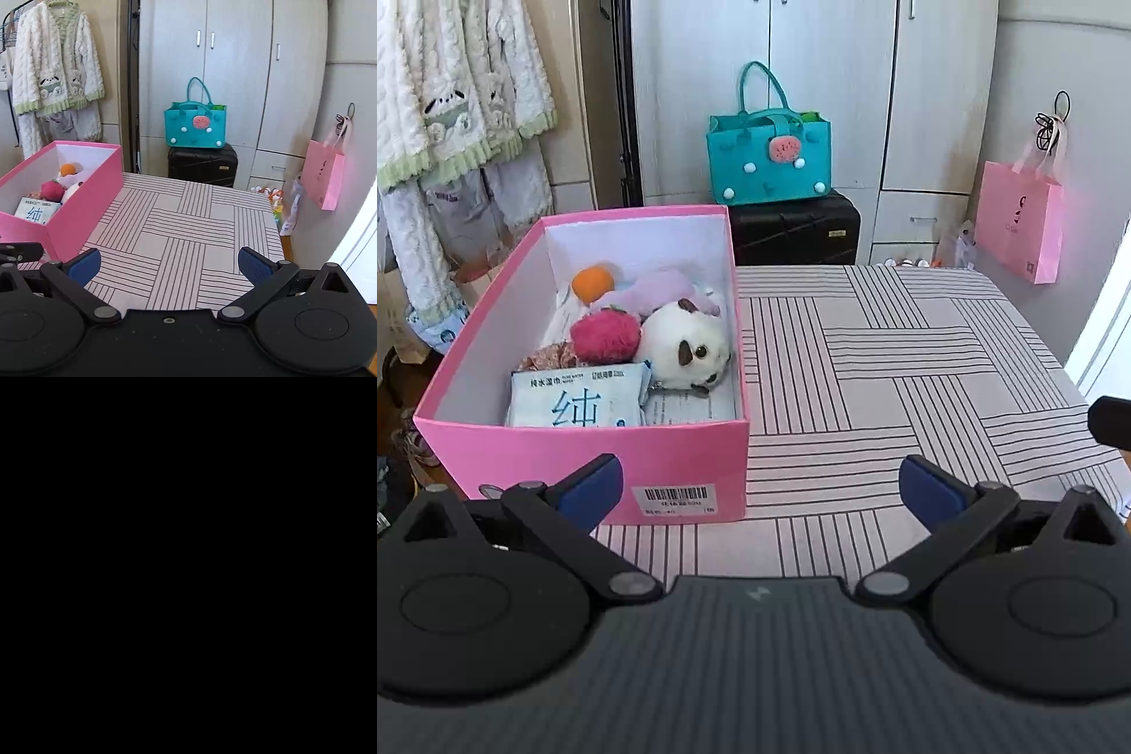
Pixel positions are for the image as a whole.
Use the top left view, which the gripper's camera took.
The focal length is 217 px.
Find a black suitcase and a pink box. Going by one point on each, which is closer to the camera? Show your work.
Black suitcase: pixel (203, 165), depth ≈ 104.4 cm
Pink box: pixel (70, 223), depth ≈ 31.9 cm
Depths: 31.9 < 104.4
Closer: pink box
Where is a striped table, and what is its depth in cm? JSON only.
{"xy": [186, 226], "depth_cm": 43.1}
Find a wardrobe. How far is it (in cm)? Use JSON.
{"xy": [229, 72], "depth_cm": 94.9}
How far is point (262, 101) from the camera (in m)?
1.004
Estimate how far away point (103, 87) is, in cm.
109.5
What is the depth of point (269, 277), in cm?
7.4
